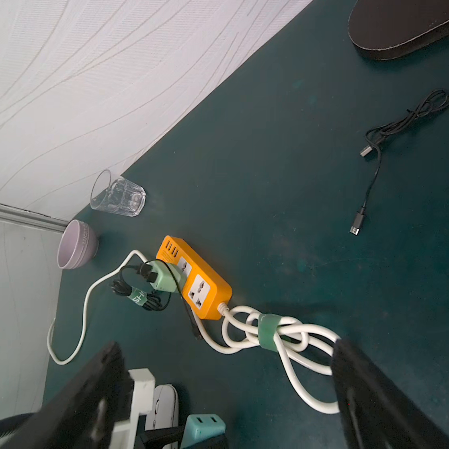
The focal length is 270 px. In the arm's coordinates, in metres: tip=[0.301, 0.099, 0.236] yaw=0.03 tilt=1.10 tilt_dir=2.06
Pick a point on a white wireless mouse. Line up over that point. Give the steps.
White wireless mouse: pixel (162, 410)
Spot straight below the gripper: (387, 352)
Error right in the image ≈ -0.293 m
Error up in the image ≈ -0.072 m
Image right, in the arm's axes = (cos(yaw), sin(yaw)) = (cos(0.03), sin(0.03)) = (1.000, 0.030)
Image up, in the arm's axes = (-sin(yaw), cos(yaw)) = (-0.030, 1.000)
Move = error right × image right + error up × image up = -0.293 × (1.000, 0.030) + (-0.072) × (-0.030, 1.000) = (-0.291, -0.081) m
Target = tip + move = (0.301, 0.099) + (-0.291, -0.081) = (0.010, 0.018) m
Length of the move = √((-0.291)² + (-0.081)²) = 0.302 m
Lined up already (within 0.02 m)? 0.302 ≥ 0.02, so no
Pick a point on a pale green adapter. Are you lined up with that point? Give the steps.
Pale green adapter: pixel (162, 281)
Spot straight below the gripper: (387, 352)
Error right in the image ≈ -0.241 m
Error up in the image ≈ 0.076 m
Image right, in the arm's axes = (cos(yaw), sin(yaw)) = (cos(0.03), sin(0.03)) = (1.000, 0.030)
Image up, in the arm's axes = (-sin(yaw), cos(yaw)) = (-0.030, 1.000)
Move = error right × image right + error up × image up = -0.241 × (1.000, 0.030) + 0.076 × (-0.030, 1.000) = (-0.243, 0.069) m
Target = tip + move = (0.301, 0.099) + (-0.243, 0.069) = (0.058, 0.168) m
Length of the move = √((-0.243)² + 0.069²) = 0.253 m
Lined up (within 0.02 m)? 0.253 ≥ 0.02, so no
